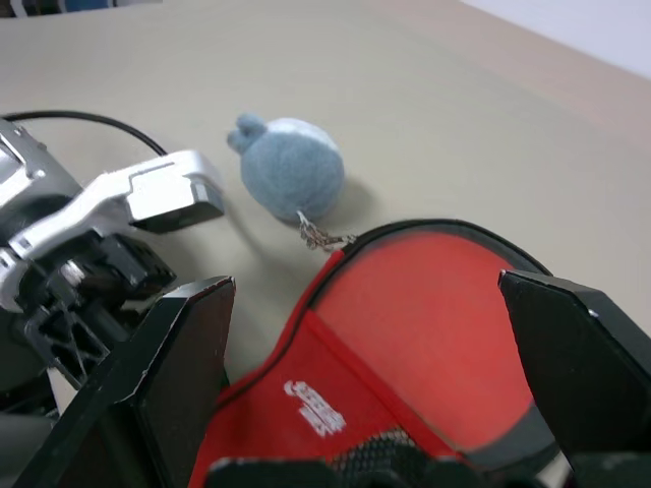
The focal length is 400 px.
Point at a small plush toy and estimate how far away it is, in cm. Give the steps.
Pixel: (292, 165)
Opposite edges: (273, 121), (312, 220)
Size in the image = √((312 − 273)² + (220 − 121)²) = 106 px
Real size ≈ 7.4 cm
Depth = focal length × real size / size in the image = 400 × 7.4 / 106 = 27.9 cm
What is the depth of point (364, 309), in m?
0.26
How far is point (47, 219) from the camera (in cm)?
18.2
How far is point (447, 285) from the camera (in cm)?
27.7
